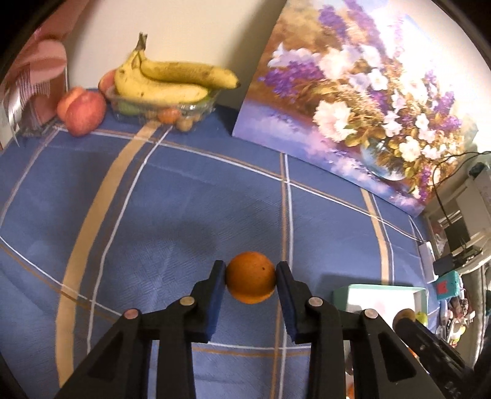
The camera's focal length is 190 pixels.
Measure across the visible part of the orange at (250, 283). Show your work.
Actual size ≈ 3.5 cm
Opposite edges: (250, 251), (250, 304)
Size in pixels = 304 - 251 = 53 px
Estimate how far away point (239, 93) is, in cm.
31.8
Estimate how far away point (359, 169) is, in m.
0.327
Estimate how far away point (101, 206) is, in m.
0.168
